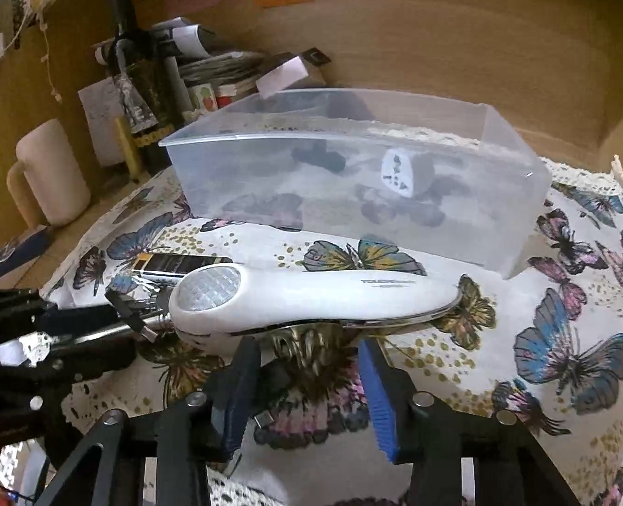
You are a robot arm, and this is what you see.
Query: Range to the spot at pixel <452, 499> (m)? Tell me briefly.
Result: Around 0.037 meters.
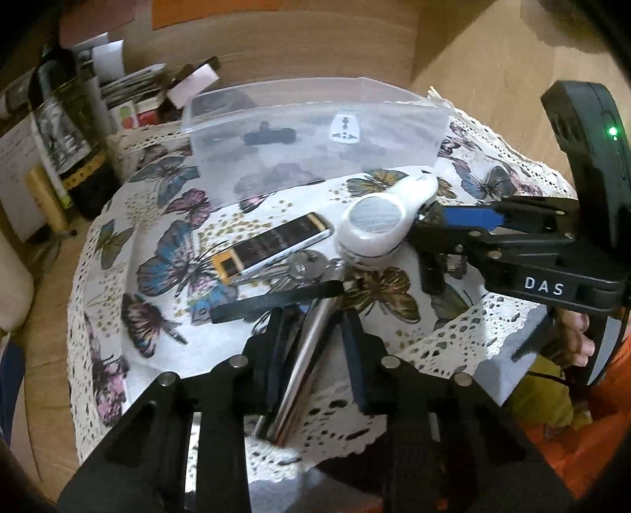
Query: Range to the spot at pixel <330, 193> (m)? Tell me briefly.
Result: Around 0.199 meters.
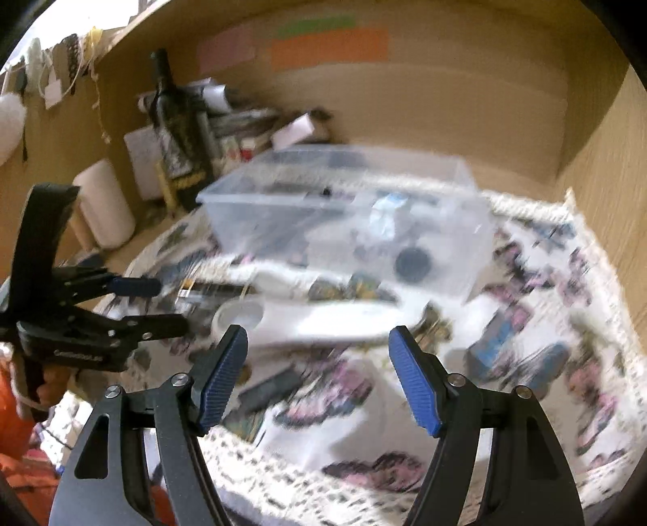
Query: Range to the spot at pixel <491, 117> (m)? Tell me briefly.
Result: Around 0.265 meters.
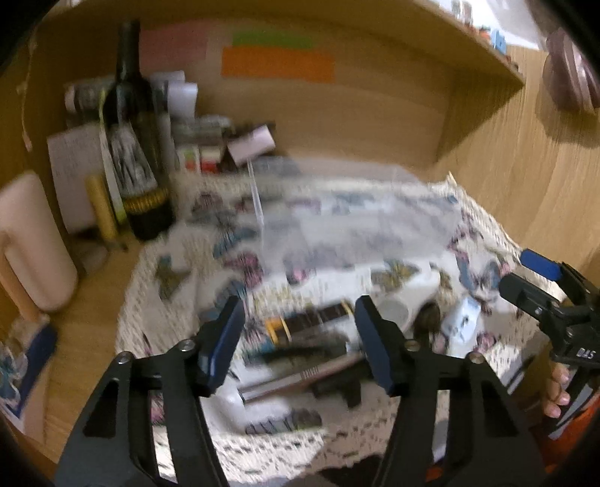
Query: Range to the spot at pixel <295, 171> (m)? Tell me briefly.
Result: Around 0.335 meters.
